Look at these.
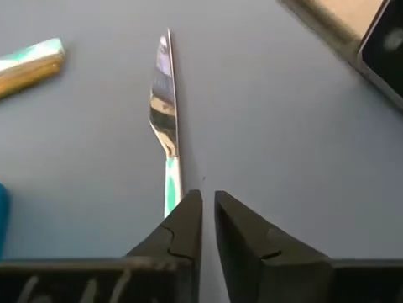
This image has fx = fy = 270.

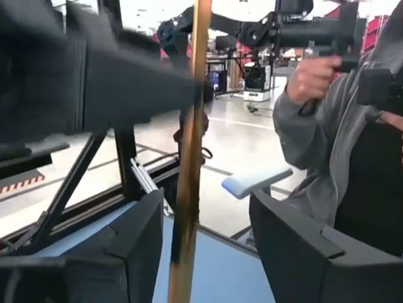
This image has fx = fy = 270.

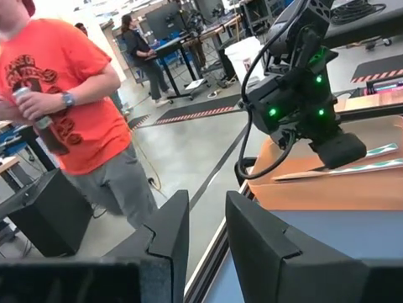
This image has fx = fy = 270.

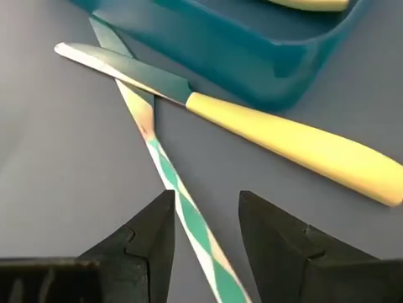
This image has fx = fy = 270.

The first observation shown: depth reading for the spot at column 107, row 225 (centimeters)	14
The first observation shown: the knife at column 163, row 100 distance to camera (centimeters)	17
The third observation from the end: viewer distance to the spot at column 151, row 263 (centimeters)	8
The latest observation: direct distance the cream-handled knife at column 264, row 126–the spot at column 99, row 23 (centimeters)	13
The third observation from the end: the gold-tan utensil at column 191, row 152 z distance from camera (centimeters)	9
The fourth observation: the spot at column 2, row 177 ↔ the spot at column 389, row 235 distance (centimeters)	21
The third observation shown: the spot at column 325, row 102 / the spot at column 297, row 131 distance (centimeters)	6
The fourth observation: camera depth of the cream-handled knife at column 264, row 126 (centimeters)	13
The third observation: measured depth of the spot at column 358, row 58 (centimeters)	329
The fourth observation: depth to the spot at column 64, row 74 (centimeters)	18
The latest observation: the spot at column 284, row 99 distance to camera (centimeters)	13
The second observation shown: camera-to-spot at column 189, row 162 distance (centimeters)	9
